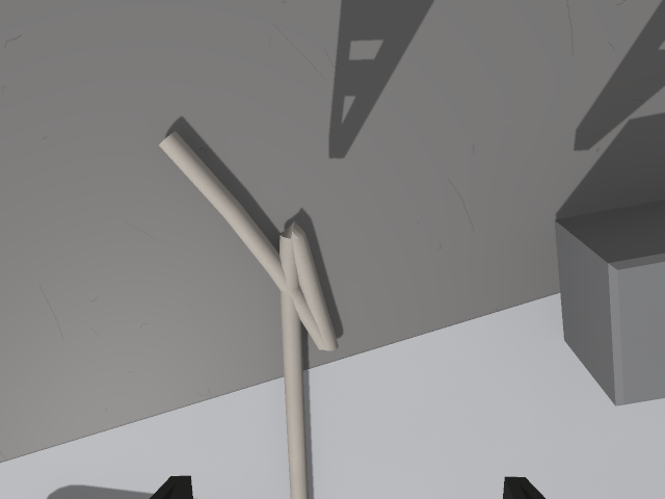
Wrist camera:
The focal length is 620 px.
Which one is deeper in the image, the cube at <616, 297> or the spot at <270, 369>?
[a] the cube at <616, 297>
[b] the spot at <270, 369>
Answer:
b
Which one is deeper in the image, the spot at <414, 420> or the spot at <318, 98>?
[a] the spot at <414, 420>
[b] the spot at <318, 98>
Answer:
a
Which one is deeper in the image, the spot at <164, 20> or the spot at <611, 427>?
[a] the spot at <164, 20>
[b] the spot at <611, 427>
Answer:
b
Which one is deeper in the image, the spot at <68, 404> or the spot at <606, 311>?
[a] the spot at <68, 404>
[b] the spot at <606, 311>
Answer:
a
What's the straight distance from the spot at <68, 404> over to the cube at <616, 297>?
[a] 16.7 centimetres
[b] 41.9 centimetres
[c] 26.5 centimetres
[d] 10.6 centimetres
Answer:
a
I want to know how far the spot at <270, 369> is from the spot at <606, 311>.
[a] 17.4 centimetres
[b] 30.1 centimetres
[c] 52.0 centimetres
[d] 10.1 centimetres
Answer:
d
